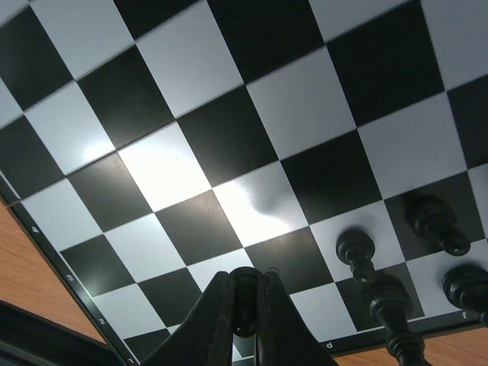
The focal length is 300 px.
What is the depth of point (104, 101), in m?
0.124
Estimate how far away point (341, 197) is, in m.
0.122
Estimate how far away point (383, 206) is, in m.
0.121
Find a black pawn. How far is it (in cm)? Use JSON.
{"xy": [431, 219], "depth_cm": 11.2}
